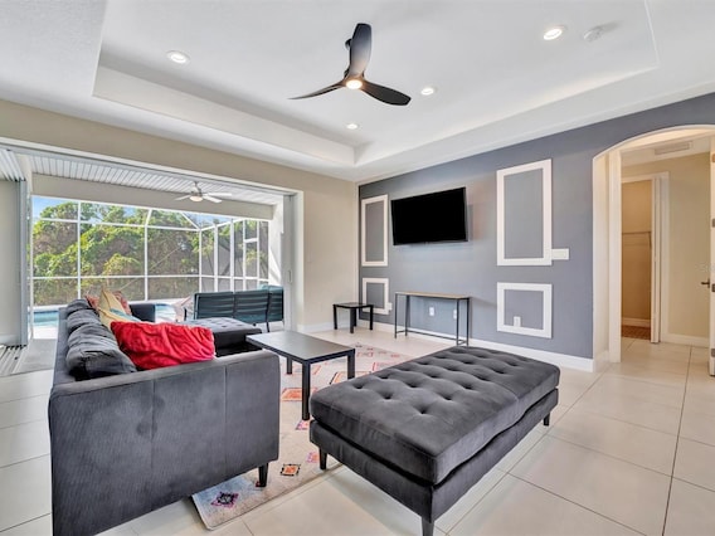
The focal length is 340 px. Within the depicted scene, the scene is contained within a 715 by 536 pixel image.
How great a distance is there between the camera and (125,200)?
22.4ft

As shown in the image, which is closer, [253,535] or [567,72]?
[253,535]

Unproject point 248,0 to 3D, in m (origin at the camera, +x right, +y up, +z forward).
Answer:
(-0.75, 1.82, 2.30)

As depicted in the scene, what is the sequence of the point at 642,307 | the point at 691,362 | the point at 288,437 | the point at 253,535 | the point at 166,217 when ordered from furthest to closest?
the point at 166,217, the point at 642,307, the point at 691,362, the point at 288,437, the point at 253,535

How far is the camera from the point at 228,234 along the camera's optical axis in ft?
31.2

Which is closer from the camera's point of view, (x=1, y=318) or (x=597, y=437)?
(x=597, y=437)

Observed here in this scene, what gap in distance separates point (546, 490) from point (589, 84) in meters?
3.34

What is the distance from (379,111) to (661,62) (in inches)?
98.1

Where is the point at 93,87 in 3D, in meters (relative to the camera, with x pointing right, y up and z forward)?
(-2.32, 1.58, 2.90)

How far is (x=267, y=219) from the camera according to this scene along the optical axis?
8.95m

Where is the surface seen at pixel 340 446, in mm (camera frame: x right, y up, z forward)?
(-90, -893, 1713)

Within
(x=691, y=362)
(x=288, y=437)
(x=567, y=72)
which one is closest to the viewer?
(x=288, y=437)

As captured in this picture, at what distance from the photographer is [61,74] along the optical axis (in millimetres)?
2618

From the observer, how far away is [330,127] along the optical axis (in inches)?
180

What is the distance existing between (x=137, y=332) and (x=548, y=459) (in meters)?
2.41

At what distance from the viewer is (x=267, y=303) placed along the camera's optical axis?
5.76 meters

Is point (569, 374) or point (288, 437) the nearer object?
point (288, 437)

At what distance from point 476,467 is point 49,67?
153 inches

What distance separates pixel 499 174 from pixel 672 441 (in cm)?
320

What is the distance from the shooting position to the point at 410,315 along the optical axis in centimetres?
558

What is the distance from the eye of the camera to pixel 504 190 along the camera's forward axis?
4455 mm

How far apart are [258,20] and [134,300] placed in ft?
28.4

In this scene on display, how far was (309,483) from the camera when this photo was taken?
1.80 meters
